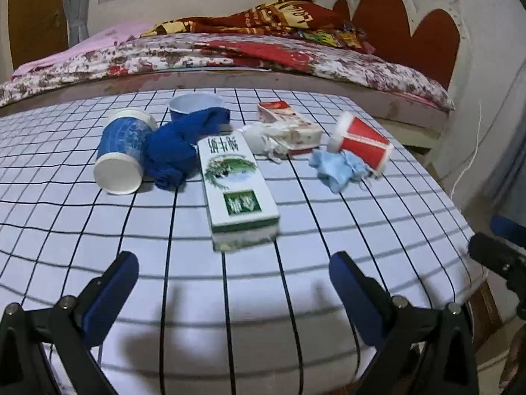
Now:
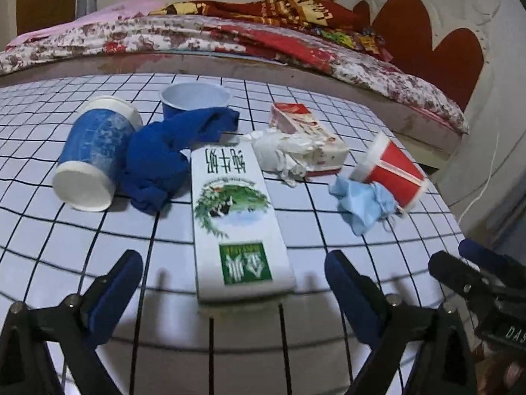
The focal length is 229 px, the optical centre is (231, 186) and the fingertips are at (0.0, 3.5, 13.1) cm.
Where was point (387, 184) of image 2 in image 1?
[355, 151]
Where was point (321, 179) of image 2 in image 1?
[302, 156]
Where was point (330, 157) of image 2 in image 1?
[306, 137]
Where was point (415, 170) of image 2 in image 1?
[380, 137]
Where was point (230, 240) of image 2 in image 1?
[230, 190]
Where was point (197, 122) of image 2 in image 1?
[199, 120]
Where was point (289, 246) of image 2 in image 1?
[278, 202]
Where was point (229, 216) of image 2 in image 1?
[229, 177]
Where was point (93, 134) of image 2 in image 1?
[124, 134]
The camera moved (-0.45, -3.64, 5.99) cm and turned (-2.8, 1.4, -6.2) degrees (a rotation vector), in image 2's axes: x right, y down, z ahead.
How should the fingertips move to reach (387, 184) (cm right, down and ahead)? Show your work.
Same point in image 1: (355, 151)
Lens distortion: too large to triangulate
Depth by eye ≈ 19.0 cm
Right of the camera ≈ 15.5 cm
Down from the camera ≈ -0.2 cm
From the fingertips = (right, down, depth) - fingertips = (15.5, -0.2, 19.0) - (0.0, 3.5, 13.1) = (15.5, -3.7, 5.9) cm
Between the fingers? no
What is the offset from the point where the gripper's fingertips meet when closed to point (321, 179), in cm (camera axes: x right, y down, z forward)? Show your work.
Same point in image 1: (302, 156)
Lens distortion: small
Without the rotation = (302, 156) rotated by (2.8, -1.4, 6.2) degrees = (300, 152)
Disparity in y = 152 - 179 = -27 px
Pixels from centre = 152 - 186 = -34 px
Depth = (focal length × move down - pixels from centre × move ahead) / disparity = (229 × (-3.64) - (-34) × 5.99) / (-27) = (-833.56 - (-203.66)) / (-27) = -629.9 / (-27) = 23.3 cm
Right of the camera ≈ 9.7 cm
Down from the camera ≈ -0.7 cm
From the fingertips = (right, down, depth) - fingertips = (9.7, -0.7, 23.3) - (0.0, 3.5, 13.1) = (9.7, -4.2, 10.2) cm
Between the fingers? no
